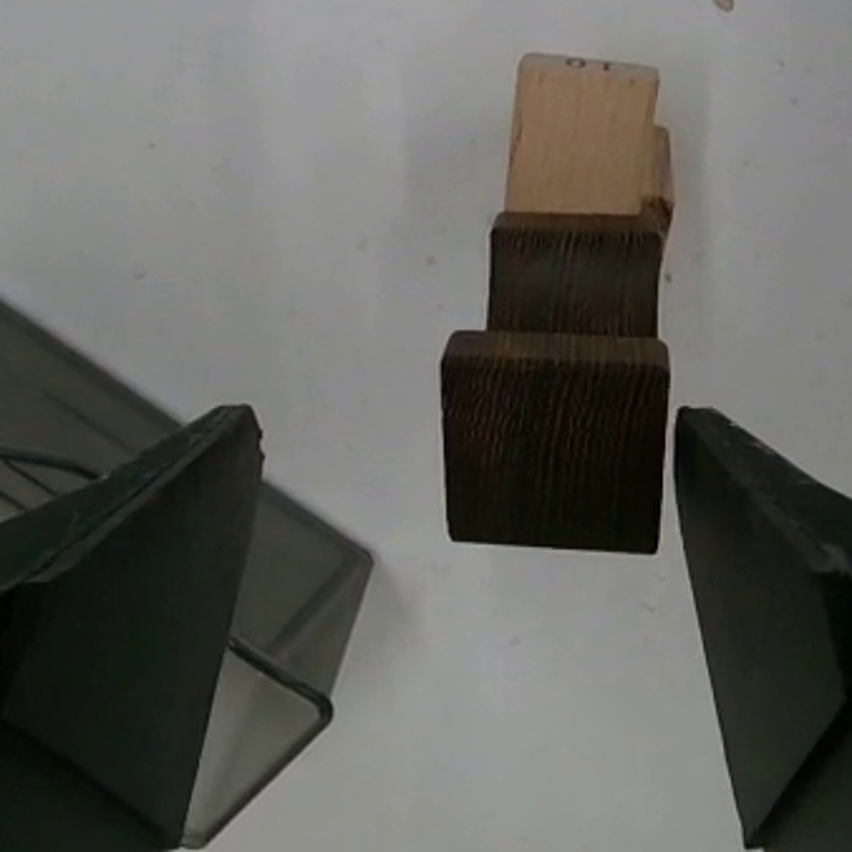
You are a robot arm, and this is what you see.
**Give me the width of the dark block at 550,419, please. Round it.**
3 cm

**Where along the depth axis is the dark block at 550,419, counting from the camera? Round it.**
13 cm

